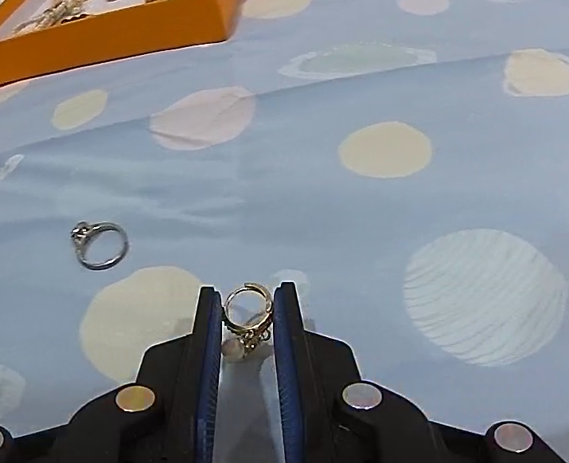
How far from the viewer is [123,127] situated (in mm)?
217

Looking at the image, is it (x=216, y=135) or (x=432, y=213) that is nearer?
(x=432, y=213)

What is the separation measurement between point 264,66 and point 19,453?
208 millimetres

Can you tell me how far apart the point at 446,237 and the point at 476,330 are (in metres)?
0.034

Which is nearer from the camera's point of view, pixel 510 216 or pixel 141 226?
pixel 510 216

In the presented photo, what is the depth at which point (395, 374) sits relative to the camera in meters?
0.128

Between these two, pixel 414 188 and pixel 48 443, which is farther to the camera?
pixel 414 188

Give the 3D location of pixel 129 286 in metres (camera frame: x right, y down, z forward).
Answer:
(-0.053, 0.020, 0.164)

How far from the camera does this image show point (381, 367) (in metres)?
0.131

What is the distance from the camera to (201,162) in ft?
0.646

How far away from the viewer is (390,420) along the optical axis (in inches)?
2.97

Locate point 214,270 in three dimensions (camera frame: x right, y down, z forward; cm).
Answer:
(-2.3, 1.3, 16.2)

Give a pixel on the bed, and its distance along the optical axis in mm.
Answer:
(485, 157), 170 mm

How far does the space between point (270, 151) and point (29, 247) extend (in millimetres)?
108

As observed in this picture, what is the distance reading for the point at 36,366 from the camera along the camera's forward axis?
14.9cm

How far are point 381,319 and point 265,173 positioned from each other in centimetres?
7.6

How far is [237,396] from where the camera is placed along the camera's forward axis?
0.436ft

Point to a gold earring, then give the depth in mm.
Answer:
[247, 314], 132 mm

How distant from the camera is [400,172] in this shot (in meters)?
0.174
